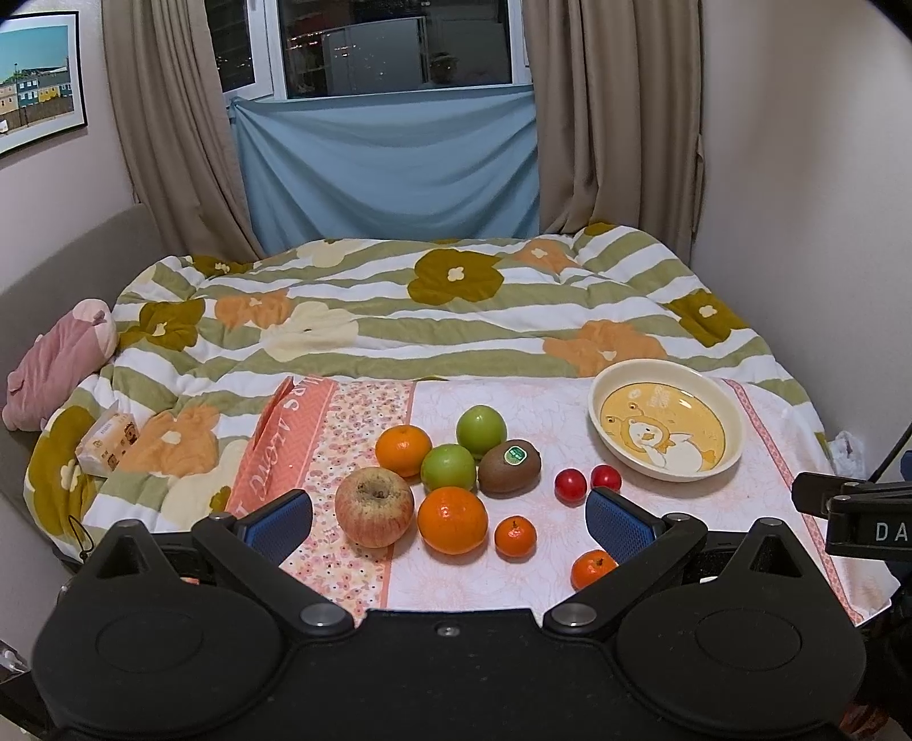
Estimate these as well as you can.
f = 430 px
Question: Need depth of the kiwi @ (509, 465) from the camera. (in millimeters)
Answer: About 397 mm

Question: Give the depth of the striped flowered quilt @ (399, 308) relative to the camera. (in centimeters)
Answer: About 105 cm

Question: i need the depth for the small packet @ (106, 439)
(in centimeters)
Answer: About 63 cm

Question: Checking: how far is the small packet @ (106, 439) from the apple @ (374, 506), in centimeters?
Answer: About 68 cm

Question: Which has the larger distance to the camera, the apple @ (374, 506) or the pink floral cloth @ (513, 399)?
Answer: The pink floral cloth

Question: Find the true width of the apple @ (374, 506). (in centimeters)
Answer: About 7 cm

